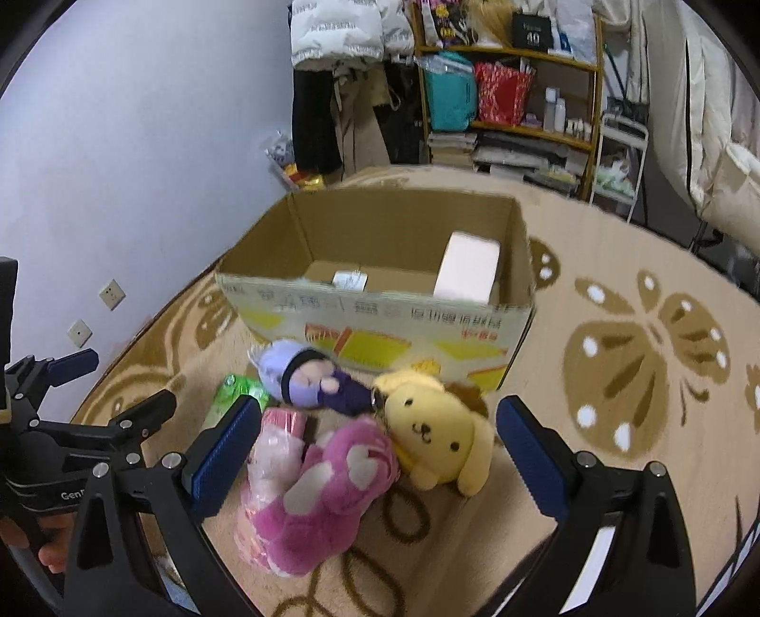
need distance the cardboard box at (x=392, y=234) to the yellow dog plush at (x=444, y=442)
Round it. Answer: 22 centimeters
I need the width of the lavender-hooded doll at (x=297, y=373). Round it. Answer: 5 centimeters
